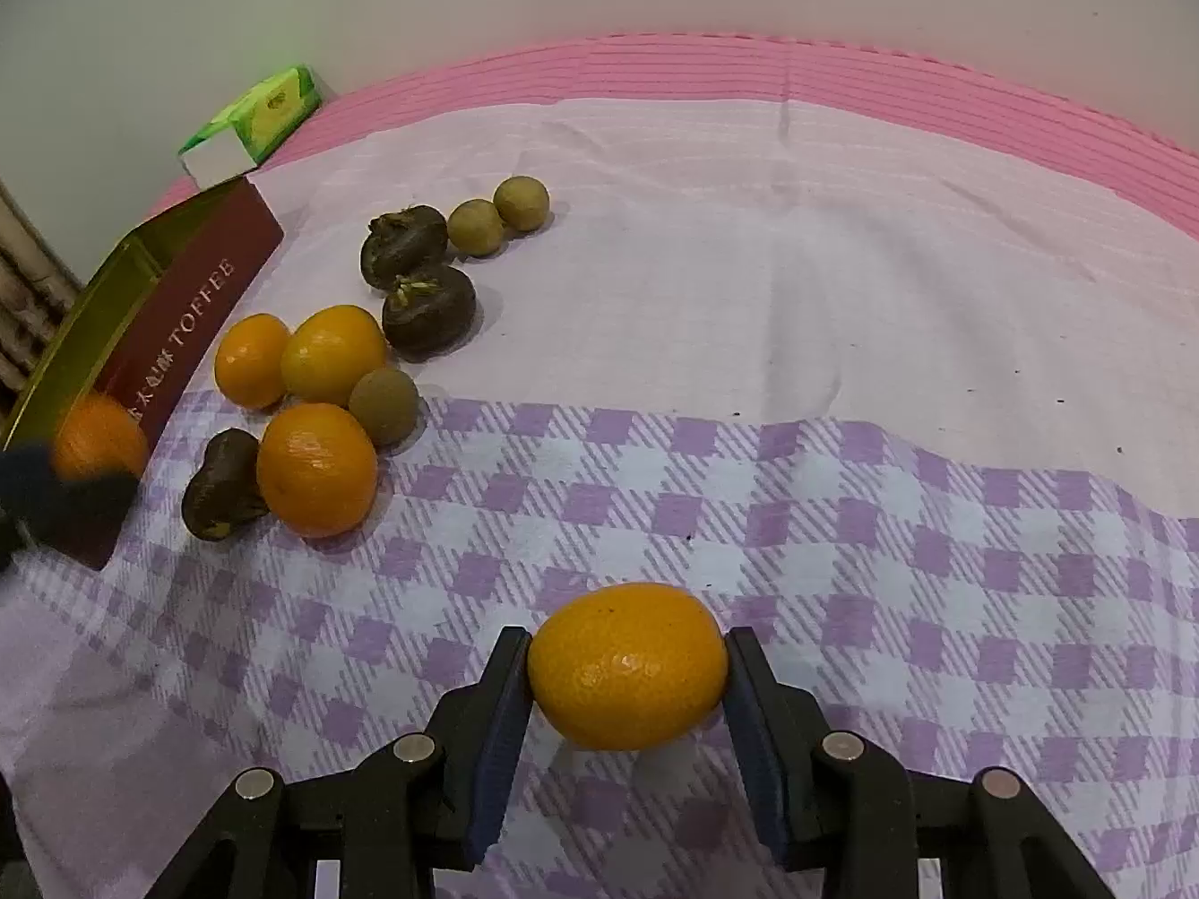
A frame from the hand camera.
| the dark brown fruit located at (428,311) z distance from camera | 17.7 cm |
| the orange located at (627,667) width | 3.8 cm |
| dist the orange located at (627,667) to the dark brown fruit located at (428,311) | 14.4 cm |
